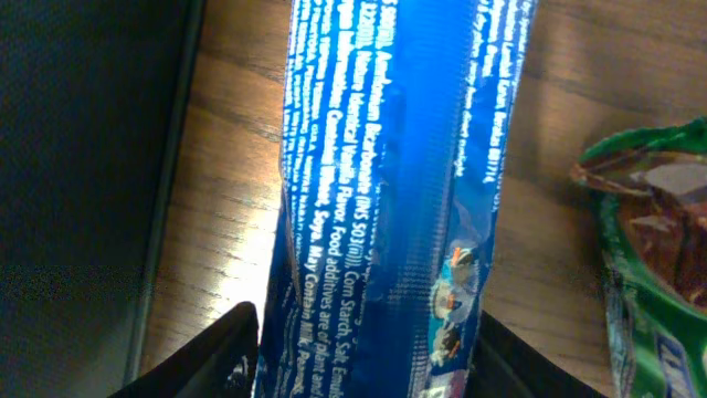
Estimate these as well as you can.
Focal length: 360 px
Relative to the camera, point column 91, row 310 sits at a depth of 0.09 m.
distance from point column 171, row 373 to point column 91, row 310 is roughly 0.04 m
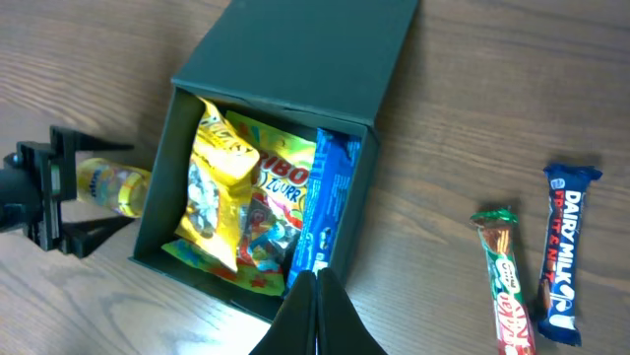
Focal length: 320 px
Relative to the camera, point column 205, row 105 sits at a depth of 0.34 m.
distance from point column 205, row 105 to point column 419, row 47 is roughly 0.23 m
